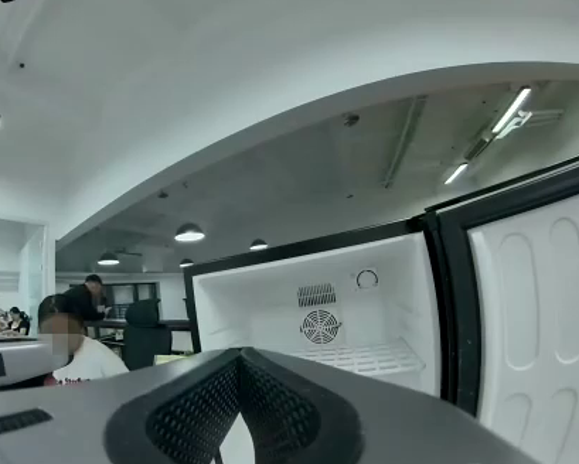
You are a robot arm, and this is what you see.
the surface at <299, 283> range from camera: 51.2cm
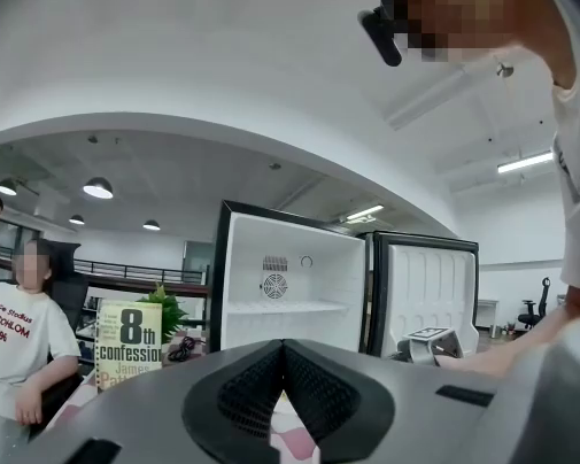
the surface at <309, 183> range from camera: 355.8cm
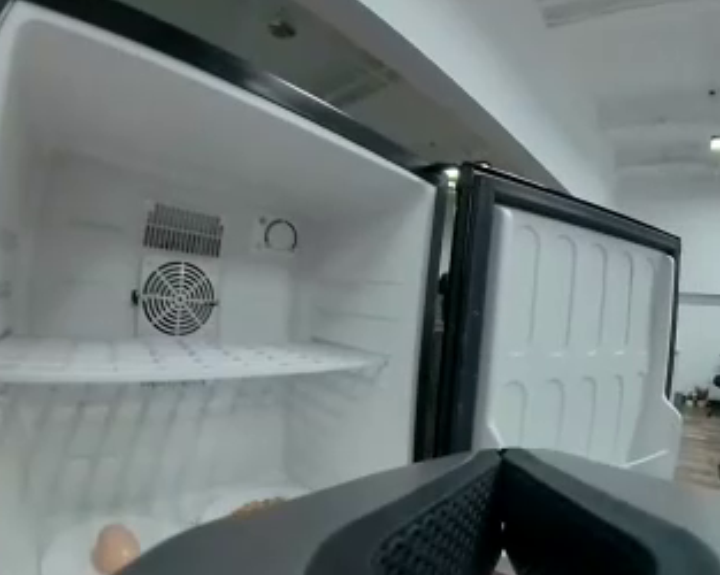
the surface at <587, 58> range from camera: 225.9cm
